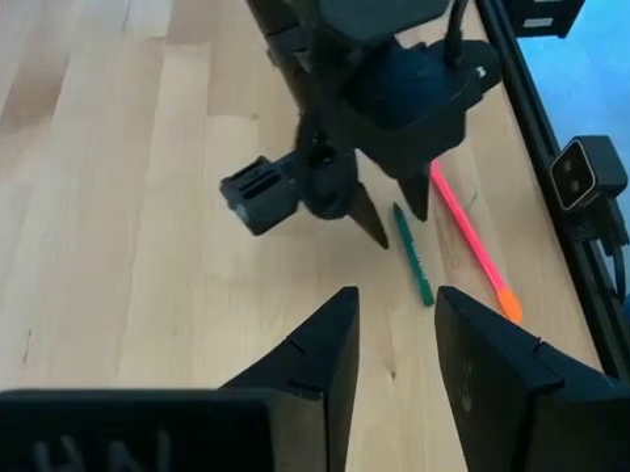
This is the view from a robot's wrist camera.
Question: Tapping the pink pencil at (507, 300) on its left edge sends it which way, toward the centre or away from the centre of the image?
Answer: away from the centre

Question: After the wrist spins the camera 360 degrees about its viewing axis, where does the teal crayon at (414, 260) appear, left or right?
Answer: right

